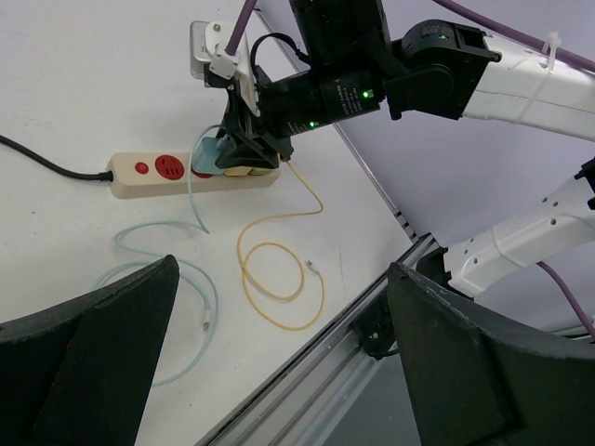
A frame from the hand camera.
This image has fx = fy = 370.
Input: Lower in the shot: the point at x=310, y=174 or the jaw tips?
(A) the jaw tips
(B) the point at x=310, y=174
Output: (A) the jaw tips
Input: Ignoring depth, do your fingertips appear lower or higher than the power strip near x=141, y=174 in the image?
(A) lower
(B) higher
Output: (A) lower
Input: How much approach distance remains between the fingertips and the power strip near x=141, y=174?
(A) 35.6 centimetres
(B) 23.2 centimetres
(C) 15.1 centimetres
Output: (B) 23.2 centimetres
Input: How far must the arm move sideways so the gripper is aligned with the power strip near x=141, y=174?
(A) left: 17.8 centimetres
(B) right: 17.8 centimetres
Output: (A) left: 17.8 centimetres
